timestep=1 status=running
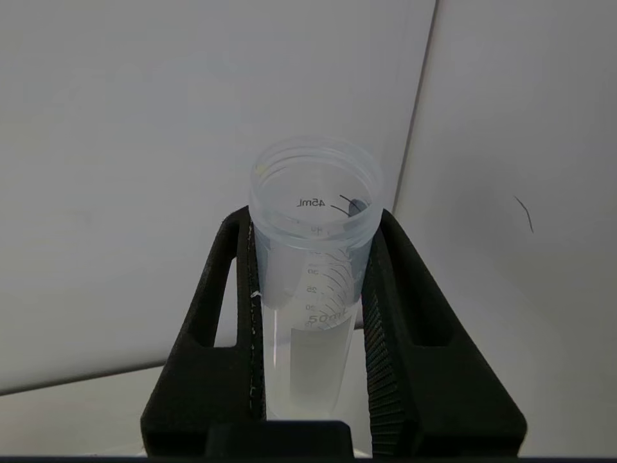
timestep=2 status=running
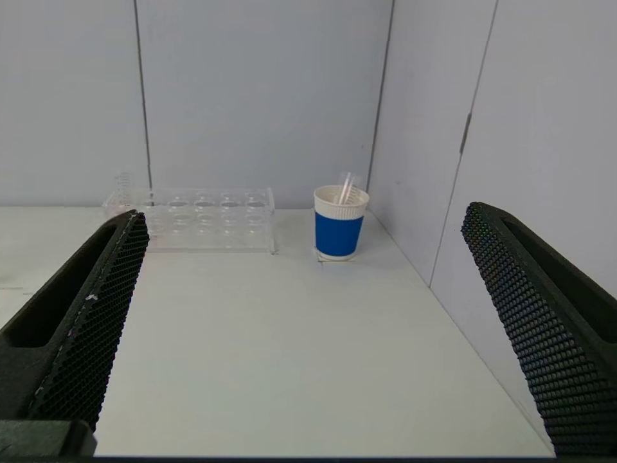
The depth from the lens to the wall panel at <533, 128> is 37.4 centimeters.
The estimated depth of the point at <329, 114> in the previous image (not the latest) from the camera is 27.0 centimeters.
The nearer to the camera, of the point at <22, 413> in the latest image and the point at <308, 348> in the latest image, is the point at <22, 413> in the latest image.
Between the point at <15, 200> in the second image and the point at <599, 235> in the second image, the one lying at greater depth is the point at <15, 200> in the second image.
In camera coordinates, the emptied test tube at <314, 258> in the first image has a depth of 13.5 centimeters.
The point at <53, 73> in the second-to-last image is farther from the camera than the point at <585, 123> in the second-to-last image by 4.4 centimeters.
